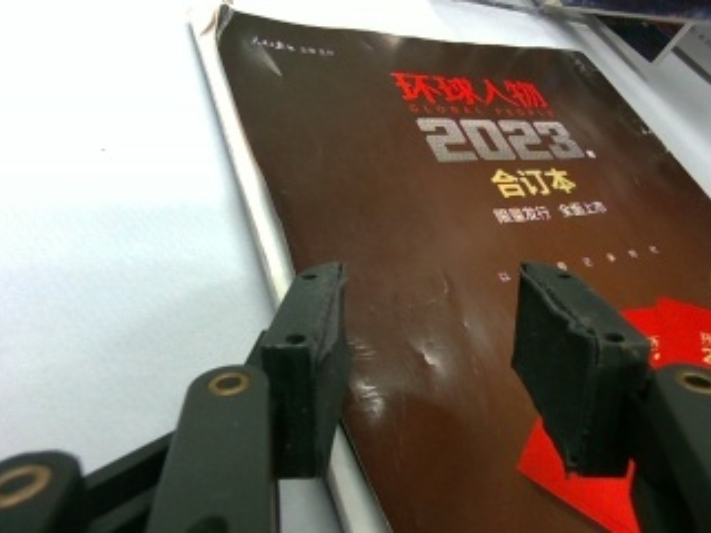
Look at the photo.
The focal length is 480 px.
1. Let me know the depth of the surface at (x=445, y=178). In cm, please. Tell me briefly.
The depth is 16.9 cm.
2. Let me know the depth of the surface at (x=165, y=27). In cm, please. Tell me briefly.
The depth is 17.9 cm.
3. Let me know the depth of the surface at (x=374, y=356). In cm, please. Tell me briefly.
The depth is 12.1 cm.
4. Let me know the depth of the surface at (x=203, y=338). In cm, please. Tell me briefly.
The depth is 11.7 cm.
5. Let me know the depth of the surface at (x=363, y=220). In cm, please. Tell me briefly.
The depth is 14.7 cm.
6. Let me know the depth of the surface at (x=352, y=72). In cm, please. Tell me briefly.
The depth is 19.0 cm.
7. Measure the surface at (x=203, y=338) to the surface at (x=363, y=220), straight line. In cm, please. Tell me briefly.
Just about 5.7 cm.
